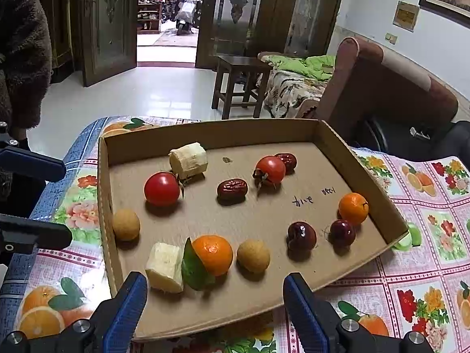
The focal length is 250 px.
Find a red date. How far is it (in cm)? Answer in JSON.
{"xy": [232, 189], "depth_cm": 23.9}
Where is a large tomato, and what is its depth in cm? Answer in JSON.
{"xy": [161, 187], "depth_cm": 21.6}
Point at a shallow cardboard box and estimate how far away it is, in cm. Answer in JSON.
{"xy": [329, 171], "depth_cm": 30.7}
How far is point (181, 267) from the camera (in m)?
0.175
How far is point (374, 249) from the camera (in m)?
0.238
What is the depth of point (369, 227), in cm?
25.6
